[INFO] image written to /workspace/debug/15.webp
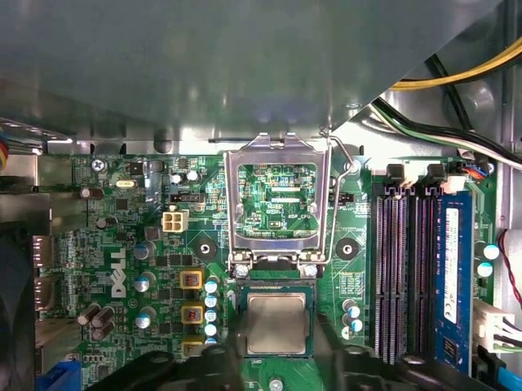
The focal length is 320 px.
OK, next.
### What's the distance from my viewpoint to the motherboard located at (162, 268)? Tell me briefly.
Around 6.7 inches.

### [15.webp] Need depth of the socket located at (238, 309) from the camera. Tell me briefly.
About 6.7 inches.

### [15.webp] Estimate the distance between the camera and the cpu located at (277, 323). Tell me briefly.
Around 6.6 inches.

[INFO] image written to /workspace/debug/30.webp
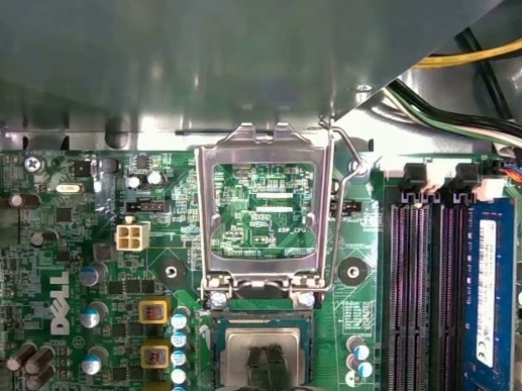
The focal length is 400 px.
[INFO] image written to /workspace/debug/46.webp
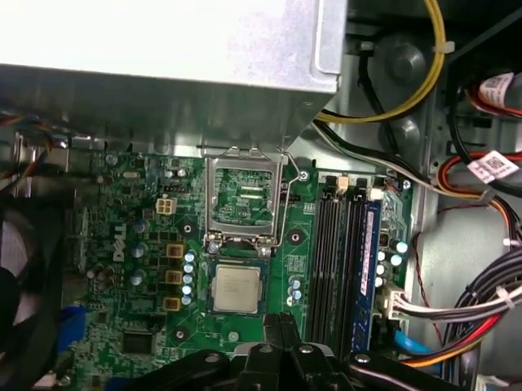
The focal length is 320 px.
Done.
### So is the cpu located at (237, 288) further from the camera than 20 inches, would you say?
no

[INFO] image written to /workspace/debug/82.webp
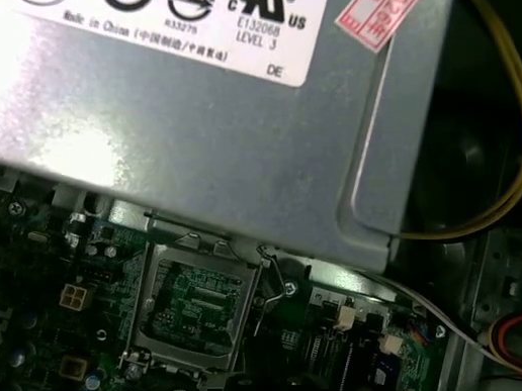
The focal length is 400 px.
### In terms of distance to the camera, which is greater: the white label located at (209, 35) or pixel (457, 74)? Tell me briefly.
Pixel (457, 74), I'd say.

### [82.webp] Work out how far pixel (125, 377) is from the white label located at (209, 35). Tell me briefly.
About 6.8 inches apart.

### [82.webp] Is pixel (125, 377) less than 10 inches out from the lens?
yes

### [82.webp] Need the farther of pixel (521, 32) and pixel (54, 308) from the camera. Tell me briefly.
Pixel (54, 308) sits farther back.

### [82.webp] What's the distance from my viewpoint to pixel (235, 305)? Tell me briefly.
Roughly 7.3 inches from the viewpoint.

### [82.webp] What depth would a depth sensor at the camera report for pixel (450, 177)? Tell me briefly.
About 8.4 inches.

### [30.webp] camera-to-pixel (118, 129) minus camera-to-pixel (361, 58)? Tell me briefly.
It's 3.2 inches deeper.

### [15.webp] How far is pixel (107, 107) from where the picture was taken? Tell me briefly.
Looks like 4.2 inches.

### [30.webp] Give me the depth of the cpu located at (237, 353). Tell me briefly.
I'd estimate 6.2 inches.

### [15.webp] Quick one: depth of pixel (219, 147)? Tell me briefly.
Estimated at 6.9 inches.

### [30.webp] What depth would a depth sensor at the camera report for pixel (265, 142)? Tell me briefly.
Pixel (265, 142) sits about 5.4 inches away.

